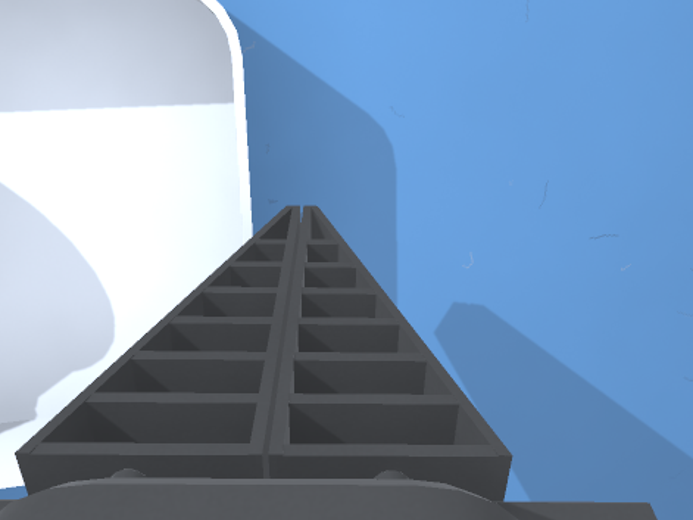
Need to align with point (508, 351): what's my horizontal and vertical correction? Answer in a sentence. For a straight-on approach to point (508, 351), shift the end effector 2.7 inches right and 2.8 inches down.
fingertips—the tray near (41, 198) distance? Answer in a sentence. The tray sits 3.1 inches from the gripper's fingertips.
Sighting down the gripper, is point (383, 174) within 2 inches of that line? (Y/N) Y
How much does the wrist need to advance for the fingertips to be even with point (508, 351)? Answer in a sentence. The approach depth from the fingertips to point (508, 351) is about 1.2 inches.
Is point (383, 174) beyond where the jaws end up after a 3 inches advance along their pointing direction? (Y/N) N
